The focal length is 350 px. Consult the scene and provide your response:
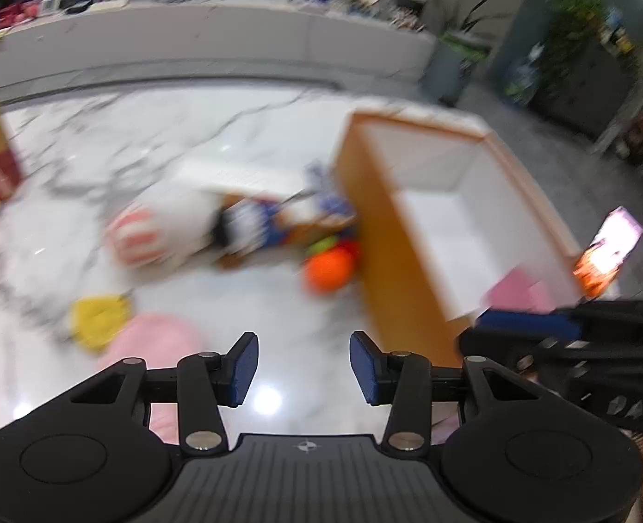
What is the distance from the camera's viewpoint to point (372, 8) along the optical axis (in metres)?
1.547

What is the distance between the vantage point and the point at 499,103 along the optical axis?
6.841ft

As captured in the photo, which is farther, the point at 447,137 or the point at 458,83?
the point at 458,83

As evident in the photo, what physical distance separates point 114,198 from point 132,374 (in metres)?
0.347

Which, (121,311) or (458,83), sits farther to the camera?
(458,83)

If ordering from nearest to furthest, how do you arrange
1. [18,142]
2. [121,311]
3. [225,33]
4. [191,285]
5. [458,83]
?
[121,311], [191,285], [18,142], [225,33], [458,83]

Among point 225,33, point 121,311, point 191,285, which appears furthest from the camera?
point 225,33

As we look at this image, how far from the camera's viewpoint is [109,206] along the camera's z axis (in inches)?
13.44

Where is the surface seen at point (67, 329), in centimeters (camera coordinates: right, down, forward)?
(-23.4, 6.4, 25.2)

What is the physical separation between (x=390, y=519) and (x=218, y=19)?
1.796m

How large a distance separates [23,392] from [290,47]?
181.2 centimetres

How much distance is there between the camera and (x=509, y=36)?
189.4 centimetres

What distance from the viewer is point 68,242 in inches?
11.86

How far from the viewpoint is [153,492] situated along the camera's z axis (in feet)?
0.139

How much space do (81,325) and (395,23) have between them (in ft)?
6.638

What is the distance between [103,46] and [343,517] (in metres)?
1.878

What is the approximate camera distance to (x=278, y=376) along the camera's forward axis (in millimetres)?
284

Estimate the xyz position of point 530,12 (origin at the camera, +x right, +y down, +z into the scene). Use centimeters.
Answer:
(157.6, -181.8, 168.7)

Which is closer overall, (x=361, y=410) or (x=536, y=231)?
(x=361, y=410)

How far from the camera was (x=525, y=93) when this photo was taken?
83.73 inches

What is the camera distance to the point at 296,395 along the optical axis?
0.914 ft

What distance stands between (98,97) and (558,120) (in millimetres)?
3280

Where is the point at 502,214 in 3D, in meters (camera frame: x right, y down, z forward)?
(0.248, -0.064, 0.424)
